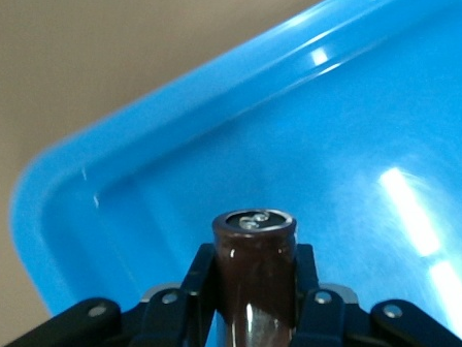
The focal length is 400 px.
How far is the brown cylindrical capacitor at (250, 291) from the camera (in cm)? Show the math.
Real size ≈ 2.4 cm
Endpoints: (221, 291), (294, 291)
Size in the image = 294 - 221 = 73 px
Distance = focal length × real size / size in the image = 400 × 2.4 / 73 = 13.2 cm
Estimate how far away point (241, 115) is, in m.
0.19
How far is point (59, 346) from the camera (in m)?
0.10
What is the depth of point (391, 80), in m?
0.19
